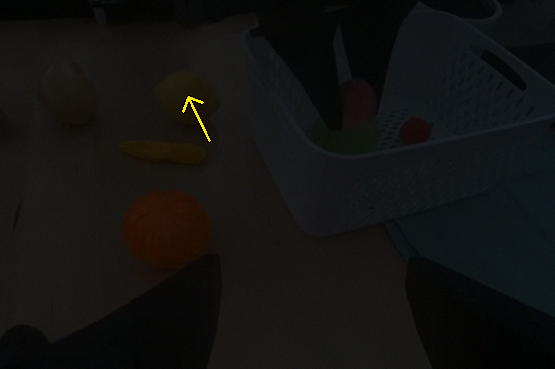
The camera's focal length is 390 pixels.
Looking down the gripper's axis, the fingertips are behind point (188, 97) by 0.23 m.
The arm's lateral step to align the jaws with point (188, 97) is 0.09 m left.
